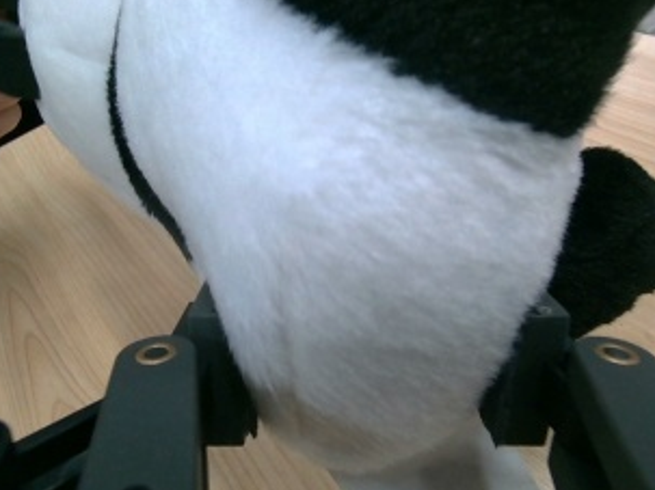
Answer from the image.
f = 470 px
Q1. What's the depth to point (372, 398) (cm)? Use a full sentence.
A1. Measured from the camera, point (372, 398) is 7 centimeters away.

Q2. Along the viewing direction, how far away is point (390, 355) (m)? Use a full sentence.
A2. The estimated depth of point (390, 355) from the camera is 0.08 meters.

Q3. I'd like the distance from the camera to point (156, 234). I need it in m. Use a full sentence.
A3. In this image, the depth of point (156, 234) is roughly 0.32 meters.

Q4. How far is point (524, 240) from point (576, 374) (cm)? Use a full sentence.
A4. The actual distance between point (524, 240) and point (576, 374) is close to 2 centimeters.

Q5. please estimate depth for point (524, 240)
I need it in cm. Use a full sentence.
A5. The camera is separated from point (524, 240) by 7 centimeters.

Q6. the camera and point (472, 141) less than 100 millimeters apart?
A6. yes

